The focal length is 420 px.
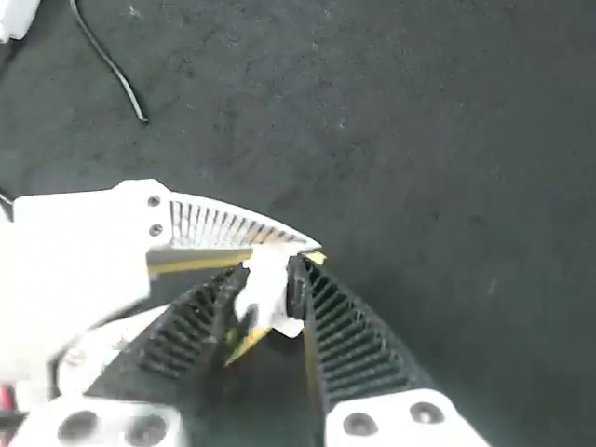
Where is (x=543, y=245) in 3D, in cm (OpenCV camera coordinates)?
(16.1, 1.8, 27.3)

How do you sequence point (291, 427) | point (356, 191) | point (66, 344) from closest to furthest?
point (66, 344) < point (291, 427) < point (356, 191)

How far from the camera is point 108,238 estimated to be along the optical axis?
124mm

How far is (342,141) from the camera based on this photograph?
0.284m

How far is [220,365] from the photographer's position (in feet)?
0.314

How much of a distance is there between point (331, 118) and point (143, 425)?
0.245 meters

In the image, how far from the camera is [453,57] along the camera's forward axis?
1.000 ft

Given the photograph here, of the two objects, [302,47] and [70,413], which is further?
[302,47]

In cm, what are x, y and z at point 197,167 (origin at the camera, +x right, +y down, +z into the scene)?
(-6.2, -3.3, 27.5)

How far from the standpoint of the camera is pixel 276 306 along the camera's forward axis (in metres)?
0.121

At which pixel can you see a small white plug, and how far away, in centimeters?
(265, 291), 12.2 centimeters

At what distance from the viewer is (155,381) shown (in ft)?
0.269

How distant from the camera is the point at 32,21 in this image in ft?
0.980

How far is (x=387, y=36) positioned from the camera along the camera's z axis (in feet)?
1.007

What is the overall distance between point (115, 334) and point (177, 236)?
3.8 cm

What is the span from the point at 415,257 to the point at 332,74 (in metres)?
0.138

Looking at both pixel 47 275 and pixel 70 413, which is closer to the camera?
pixel 70 413

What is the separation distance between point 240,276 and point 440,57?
25.6 centimetres
